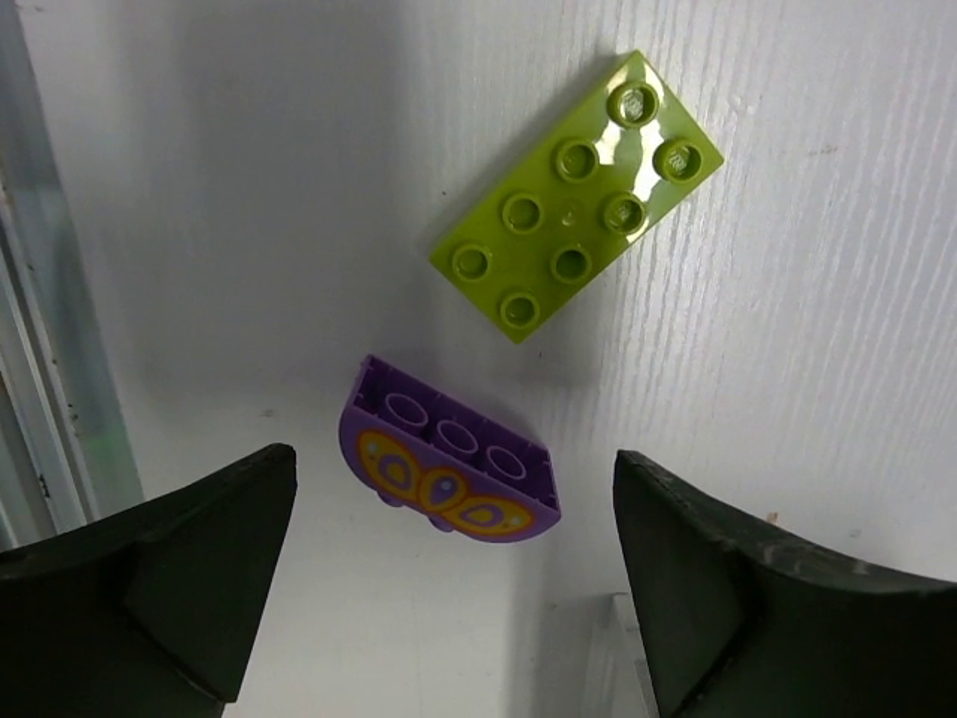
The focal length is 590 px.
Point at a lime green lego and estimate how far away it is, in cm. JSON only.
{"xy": [625, 156], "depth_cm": 12.8}
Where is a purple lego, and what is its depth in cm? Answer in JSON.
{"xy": [426, 452], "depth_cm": 15.1}
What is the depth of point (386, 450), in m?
0.15
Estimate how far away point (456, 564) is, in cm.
21.1
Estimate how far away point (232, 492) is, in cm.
11.3
